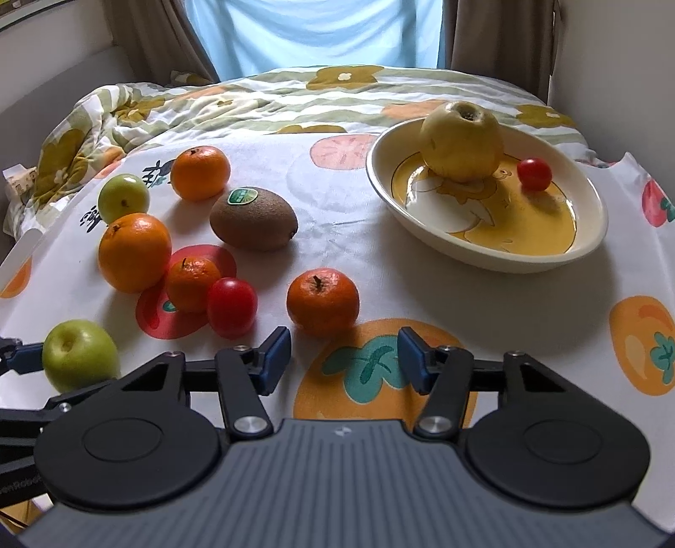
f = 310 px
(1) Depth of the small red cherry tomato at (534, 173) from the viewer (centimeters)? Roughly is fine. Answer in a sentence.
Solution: Measured from the camera, the small red cherry tomato at (534, 173) is 22 centimeters away.
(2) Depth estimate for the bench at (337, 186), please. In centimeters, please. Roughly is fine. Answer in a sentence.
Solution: The bench at (337, 186) lies at roughly 26 centimeters from the camera.
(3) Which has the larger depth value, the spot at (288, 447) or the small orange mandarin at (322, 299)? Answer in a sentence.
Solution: When the spot at (288, 447) and the small orange mandarin at (322, 299) are compared by camera distance, the farther is the small orange mandarin at (322, 299).
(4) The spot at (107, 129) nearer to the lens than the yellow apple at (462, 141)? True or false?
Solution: False.
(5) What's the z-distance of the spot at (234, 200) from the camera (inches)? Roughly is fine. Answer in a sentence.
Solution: In this image, the depth of the spot at (234, 200) is roughly 8 inches.
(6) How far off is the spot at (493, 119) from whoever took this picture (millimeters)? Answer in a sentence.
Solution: Seen from the camera, the spot at (493, 119) lies at a depth of 213 millimeters.
